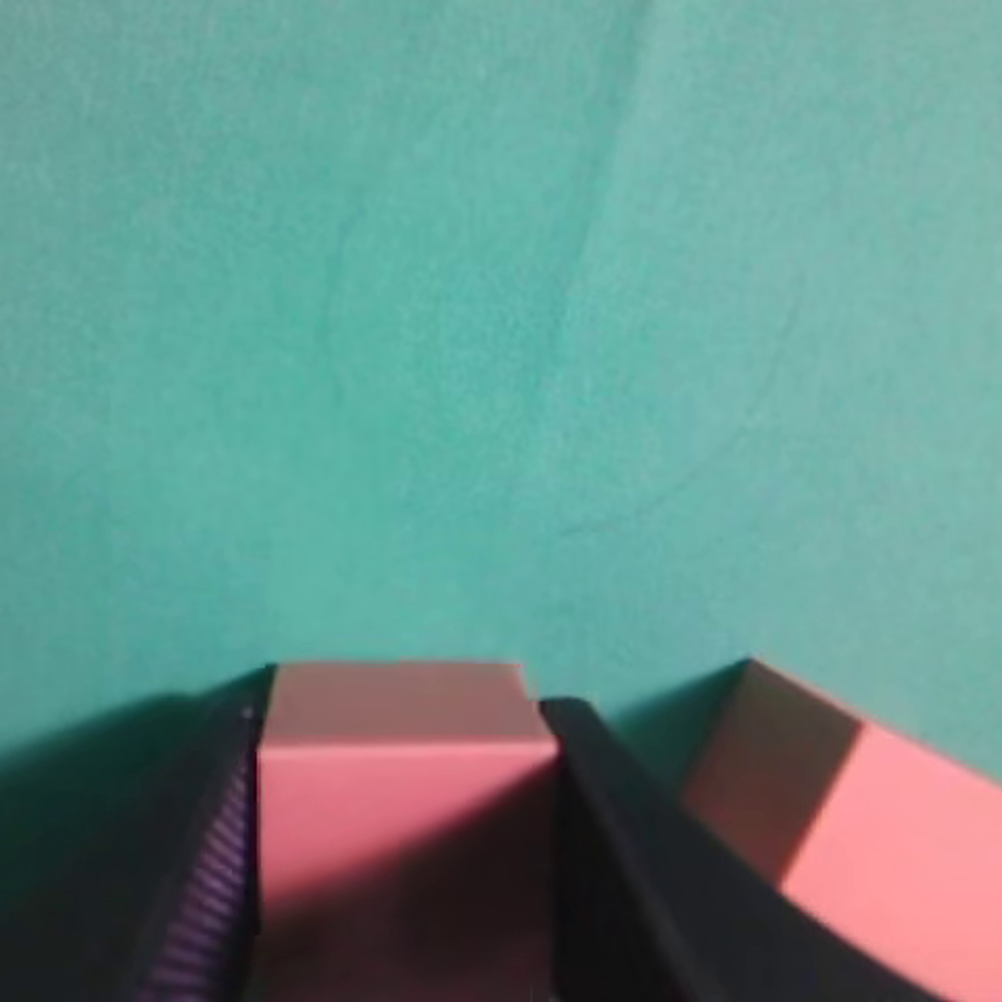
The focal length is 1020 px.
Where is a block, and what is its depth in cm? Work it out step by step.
Pixel: (406, 771)
Opposite edges: (260, 830), (550, 835)
Size in the image = √((550 − 260)² + (835 − 830)²) = 290 px
True size ≈ 2.9 cm
Depth = focal length × true size / size in the image = 1020 × 2.9 / 290 = 10.2 cm
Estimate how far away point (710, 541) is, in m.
0.136
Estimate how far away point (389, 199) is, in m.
0.131
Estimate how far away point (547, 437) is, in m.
0.134
